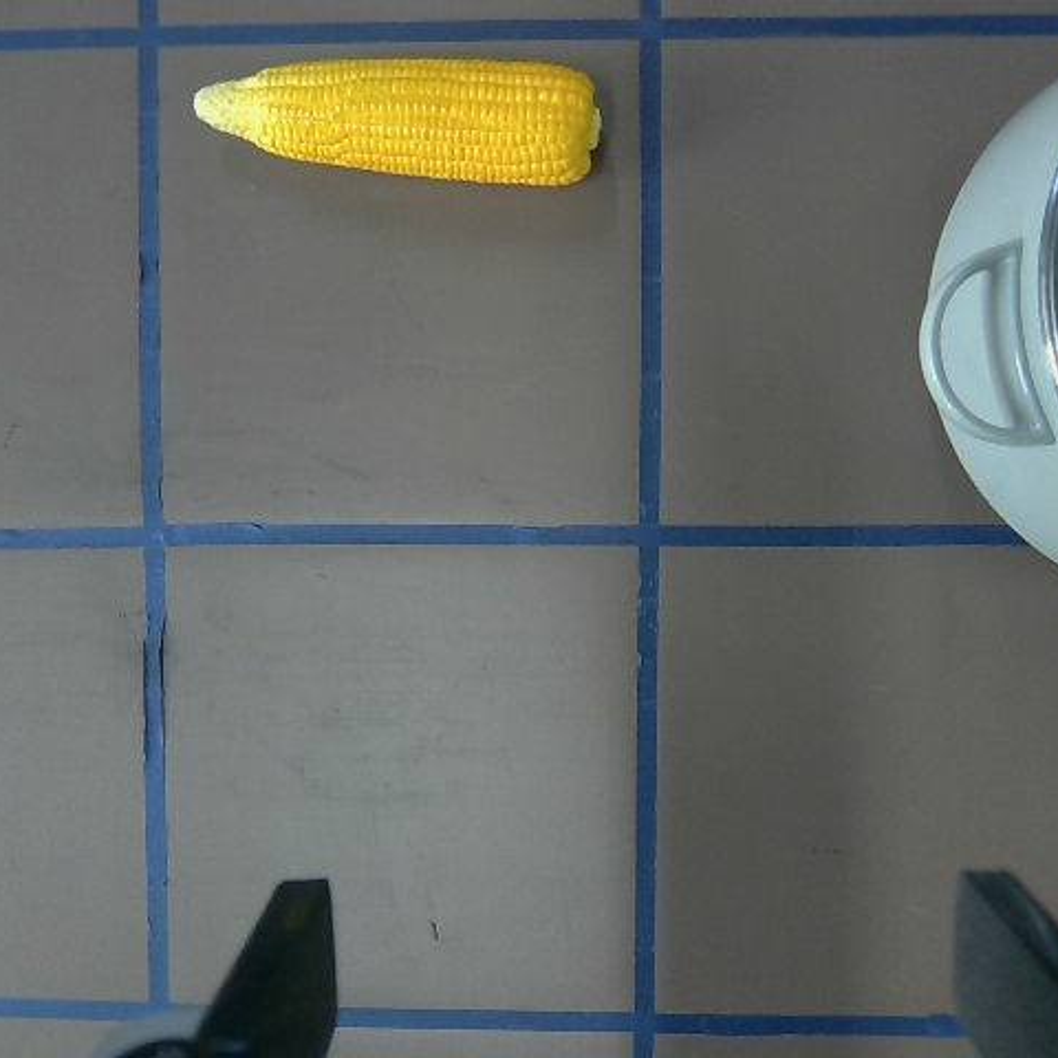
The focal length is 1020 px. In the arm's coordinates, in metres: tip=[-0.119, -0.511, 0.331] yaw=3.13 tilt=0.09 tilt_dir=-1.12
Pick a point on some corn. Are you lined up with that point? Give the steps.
Corn: pixel (446, 120)
Where the gripper would land: (611, 634)
Error right in the image ≈ -0.071 m
Error up in the image ≈ 0.228 m
Image right, in the arm's axes = (cos(yaw), sin(yaw)) = (cos(3.13), sin(3.13)) = (-1.000, 0.012)
Image up, in the arm's axes = (-sin(yaw), cos(yaw)) = (-0.012, -1.000)
Move = error right * image right + error up * image up = -0.071 * (-1.000, 0.012) + 0.228 * (-0.012, -1.000) = (0.068, -0.229) m
New position = tip + move = (-0.119, -0.511) + (0.068, -0.229) = (-0.051, -0.740) m
Length of the move = sqrt(0.068^2 + (-0.229)^2) = 0.239 m
Lined up (within 0.02 m)? 0.239 >= 0.02, so no
